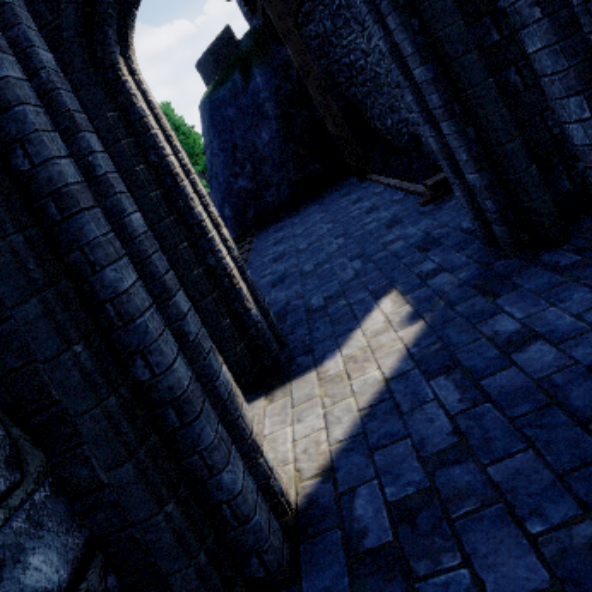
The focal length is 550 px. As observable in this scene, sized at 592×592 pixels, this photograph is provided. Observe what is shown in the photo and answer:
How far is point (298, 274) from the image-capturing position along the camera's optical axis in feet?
21.3

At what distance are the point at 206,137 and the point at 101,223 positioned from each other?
42.0 ft

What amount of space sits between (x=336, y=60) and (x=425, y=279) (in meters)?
11.4

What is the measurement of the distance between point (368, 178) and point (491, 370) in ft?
28.2

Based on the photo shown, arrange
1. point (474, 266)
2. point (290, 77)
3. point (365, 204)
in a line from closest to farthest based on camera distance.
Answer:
point (474, 266) < point (365, 204) < point (290, 77)

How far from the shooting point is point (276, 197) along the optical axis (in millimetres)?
12630

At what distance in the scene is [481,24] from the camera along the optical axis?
3550 millimetres

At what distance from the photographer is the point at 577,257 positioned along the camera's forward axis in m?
3.42

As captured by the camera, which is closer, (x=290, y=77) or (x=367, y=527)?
(x=367, y=527)

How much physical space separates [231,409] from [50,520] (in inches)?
30.8

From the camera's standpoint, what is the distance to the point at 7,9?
1.88 m

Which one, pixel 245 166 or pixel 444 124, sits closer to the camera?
pixel 444 124

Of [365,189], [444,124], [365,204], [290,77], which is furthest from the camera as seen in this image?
[290,77]

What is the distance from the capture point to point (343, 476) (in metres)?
2.53

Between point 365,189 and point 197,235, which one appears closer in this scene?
point 197,235

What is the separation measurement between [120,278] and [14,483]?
0.78m

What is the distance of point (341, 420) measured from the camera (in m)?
2.97

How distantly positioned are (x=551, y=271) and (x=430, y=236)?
1.92 metres

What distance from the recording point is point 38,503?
75.0 inches

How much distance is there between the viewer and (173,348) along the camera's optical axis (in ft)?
6.63

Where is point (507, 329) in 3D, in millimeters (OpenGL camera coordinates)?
(1053, -146, -3034)

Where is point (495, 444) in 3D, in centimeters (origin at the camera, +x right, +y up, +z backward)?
(73, -54, -228)

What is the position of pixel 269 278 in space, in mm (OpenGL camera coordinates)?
(-381, 262, -7119)
